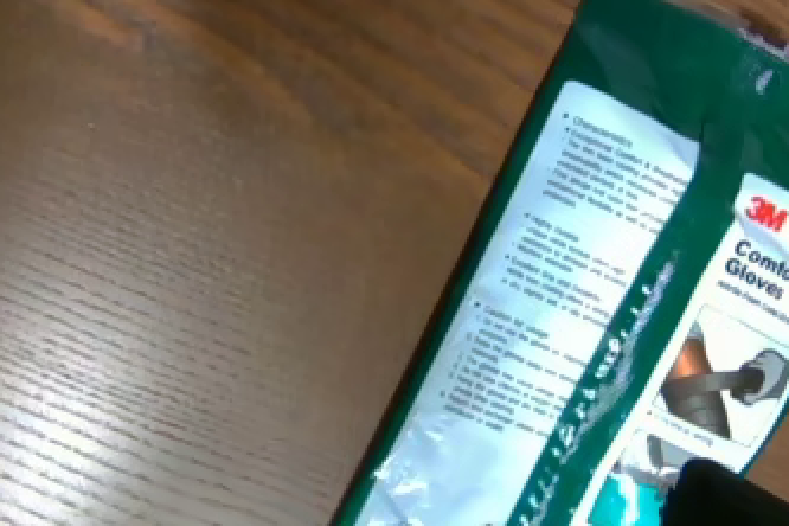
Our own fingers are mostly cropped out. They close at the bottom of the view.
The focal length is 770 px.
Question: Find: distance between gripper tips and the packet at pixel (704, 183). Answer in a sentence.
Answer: I'd put it at 21.7 centimetres.

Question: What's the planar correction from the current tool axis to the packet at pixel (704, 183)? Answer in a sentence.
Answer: Move the gripper 13.2 centimetres right and 2.8 centimetres down.

